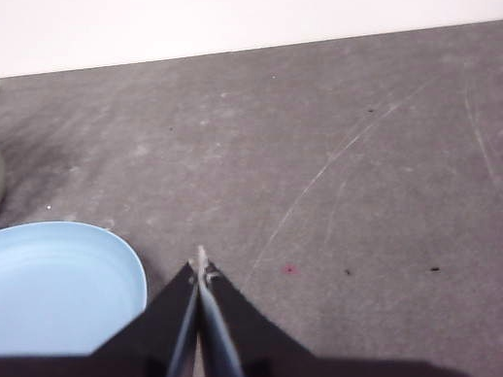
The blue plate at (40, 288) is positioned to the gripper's left.
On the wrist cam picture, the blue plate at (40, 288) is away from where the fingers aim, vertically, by 4.2 inches down.
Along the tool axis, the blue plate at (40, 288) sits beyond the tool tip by 5.9 inches.
